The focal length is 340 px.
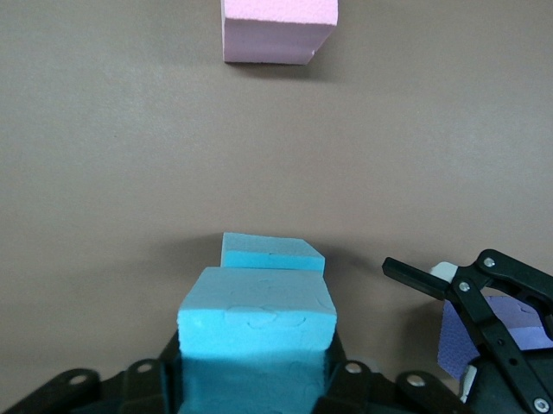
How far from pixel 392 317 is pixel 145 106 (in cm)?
24.8

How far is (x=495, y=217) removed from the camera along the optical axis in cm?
28.3

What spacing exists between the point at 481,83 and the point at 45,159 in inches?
12.88

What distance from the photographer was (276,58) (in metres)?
0.225

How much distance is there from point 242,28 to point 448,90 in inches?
6.86

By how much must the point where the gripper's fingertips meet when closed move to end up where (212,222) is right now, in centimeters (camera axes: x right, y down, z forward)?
(-3.7, -5.3, 7.6)

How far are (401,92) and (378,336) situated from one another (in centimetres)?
19.6

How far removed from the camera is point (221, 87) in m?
0.232

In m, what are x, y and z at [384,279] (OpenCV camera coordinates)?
(0.084, 0.055, 0.269)

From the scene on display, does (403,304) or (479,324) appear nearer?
(479,324)

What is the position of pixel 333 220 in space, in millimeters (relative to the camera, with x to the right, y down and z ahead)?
(42, 7, 257)

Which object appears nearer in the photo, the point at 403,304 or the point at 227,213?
the point at 227,213

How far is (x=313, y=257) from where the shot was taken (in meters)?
0.196

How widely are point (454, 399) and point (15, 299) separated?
0.259 metres

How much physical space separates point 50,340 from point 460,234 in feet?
1.053

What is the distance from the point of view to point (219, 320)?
0.394 ft

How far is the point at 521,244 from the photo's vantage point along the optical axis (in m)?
0.290

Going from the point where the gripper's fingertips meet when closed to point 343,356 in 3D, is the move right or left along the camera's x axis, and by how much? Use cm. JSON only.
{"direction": "right", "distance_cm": 3.4}

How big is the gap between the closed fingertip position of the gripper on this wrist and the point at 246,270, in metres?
0.033

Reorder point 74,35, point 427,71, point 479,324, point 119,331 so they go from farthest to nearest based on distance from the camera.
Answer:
point 427,71 > point 119,331 > point 74,35 > point 479,324

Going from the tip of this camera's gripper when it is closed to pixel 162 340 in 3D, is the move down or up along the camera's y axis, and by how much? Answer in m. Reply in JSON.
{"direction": "down", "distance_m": 0.032}

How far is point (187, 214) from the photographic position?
0.237 m

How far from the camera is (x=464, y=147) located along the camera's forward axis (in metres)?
0.270

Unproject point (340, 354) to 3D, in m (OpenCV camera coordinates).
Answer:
(0.023, 0.054, 0.125)

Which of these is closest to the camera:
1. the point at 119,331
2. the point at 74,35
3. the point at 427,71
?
the point at 74,35

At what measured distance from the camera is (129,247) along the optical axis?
0.232 metres

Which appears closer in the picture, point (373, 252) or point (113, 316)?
point (113, 316)
